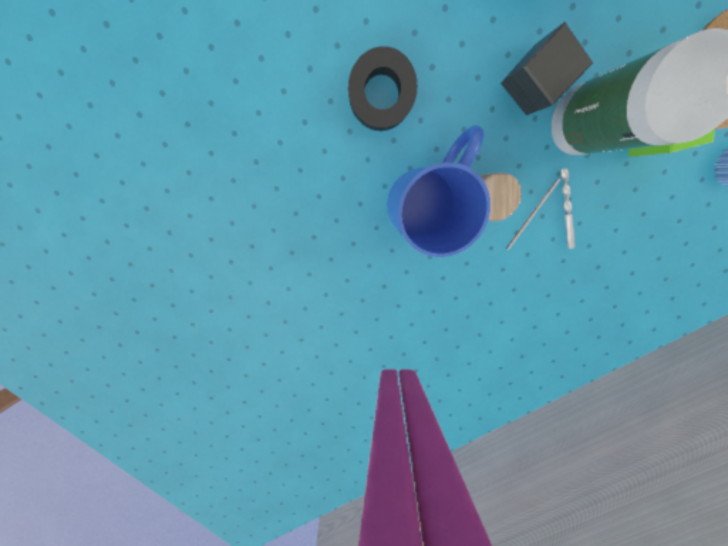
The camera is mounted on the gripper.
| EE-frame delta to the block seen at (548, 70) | Right by 128 millimetres, then up by 170 millimetres, then forward by 157 millimetres. |
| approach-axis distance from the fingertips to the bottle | 110 millimetres. |
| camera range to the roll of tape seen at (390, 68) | 231 millimetres. |
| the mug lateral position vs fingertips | Right by 62 millimetres. |
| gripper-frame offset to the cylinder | Right by 112 millimetres, then up by 75 millimetres, then forward by 176 millimetres. |
